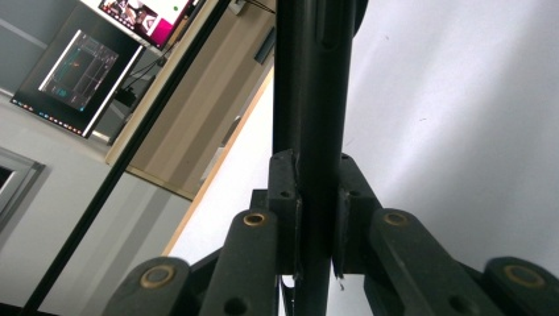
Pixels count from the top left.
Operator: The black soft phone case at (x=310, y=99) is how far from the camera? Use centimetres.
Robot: About 7.5 cm from the camera.
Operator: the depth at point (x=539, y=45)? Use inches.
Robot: I'd say 6.0 in.
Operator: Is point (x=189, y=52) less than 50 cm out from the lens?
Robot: no
